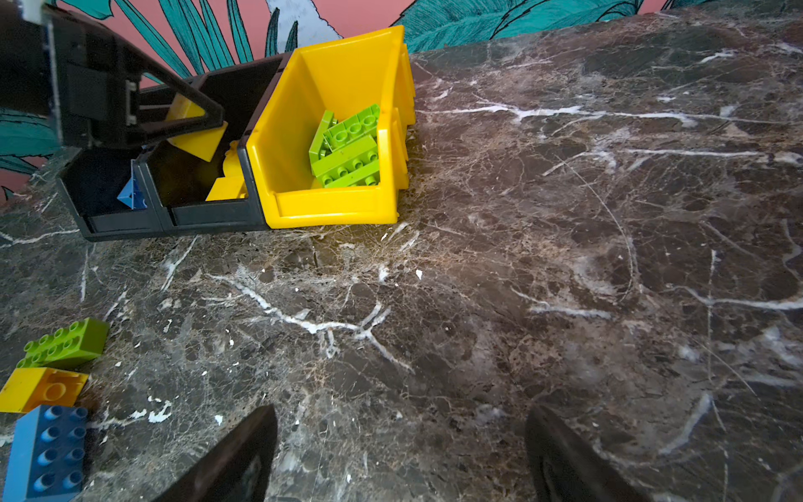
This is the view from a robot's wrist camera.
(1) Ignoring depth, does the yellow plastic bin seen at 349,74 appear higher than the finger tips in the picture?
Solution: Yes
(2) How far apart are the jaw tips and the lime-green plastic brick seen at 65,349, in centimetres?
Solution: Approx. 34.0 centimetres
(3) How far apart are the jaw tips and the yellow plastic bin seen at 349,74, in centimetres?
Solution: Approx. 31.8 centimetres
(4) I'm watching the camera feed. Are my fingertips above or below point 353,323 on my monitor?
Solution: Below
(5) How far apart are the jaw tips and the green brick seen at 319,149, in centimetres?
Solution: Approx. 24.6 centimetres
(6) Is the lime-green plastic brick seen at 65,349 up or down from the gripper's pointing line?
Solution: Down
